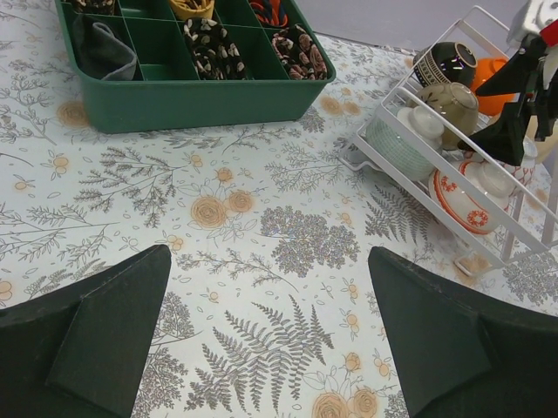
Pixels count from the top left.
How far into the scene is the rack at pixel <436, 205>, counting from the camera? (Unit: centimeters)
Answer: 43.7 centimeters
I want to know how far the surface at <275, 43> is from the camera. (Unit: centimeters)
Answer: 45.9 centimeters
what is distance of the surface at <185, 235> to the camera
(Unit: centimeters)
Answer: 35.4 centimeters
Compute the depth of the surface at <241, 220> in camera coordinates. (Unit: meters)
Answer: 0.387 meters
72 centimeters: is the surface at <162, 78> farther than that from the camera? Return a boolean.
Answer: False
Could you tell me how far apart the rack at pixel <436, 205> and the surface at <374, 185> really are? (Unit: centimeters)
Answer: 8.9 centimeters
